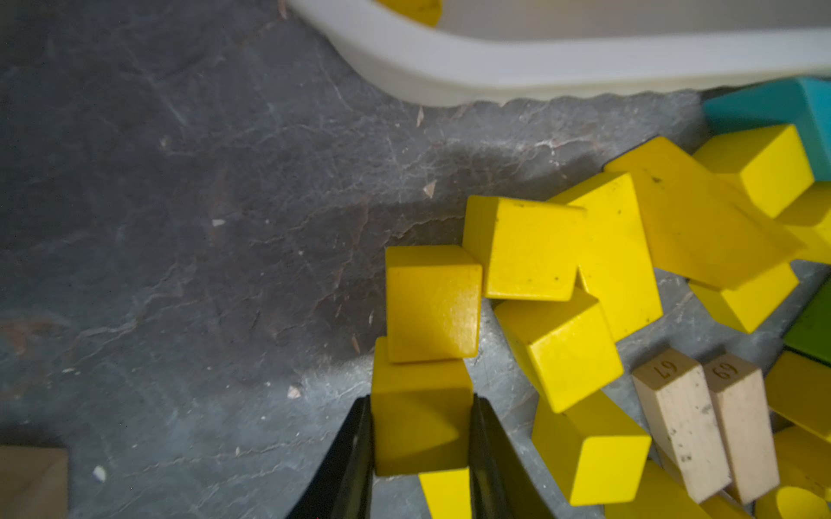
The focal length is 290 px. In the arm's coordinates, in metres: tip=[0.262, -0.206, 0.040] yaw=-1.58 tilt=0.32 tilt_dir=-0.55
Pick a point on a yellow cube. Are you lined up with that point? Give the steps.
Yellow cube: at (420, 427)
Where the gripper would land: (419, 416)
Error right in the image: about -0.002 m
Error up in the image: about 0.007 m, after correcting for the viewing angle (in raw pixels, the point is below the landing spot)
Image right, in the arm's axes = (cos(yaw), sin(yaw)) = (cos(-1.58), sin(-1.58)) = (-0.009, -1.000)
Image up, in the arm's axes = (-sin(yaw), cos(yaw)) = (1.000, -0.009)
Move = error right * image right + error up * image up = -0.002 * (-0.009, -1.000) + 0.007 * (1.000, -0.009) = (0.007, 0.002) m
Goal = tip + move = (0.262, -0.206) + (0.007, 0.002) = (0.269, -0.204) m
Distance to move = sqrt(0.007^2 + 0.002^2) = 0.007 m
Lined up (within 0.02 m)? 0.007 < 0.02, so yes
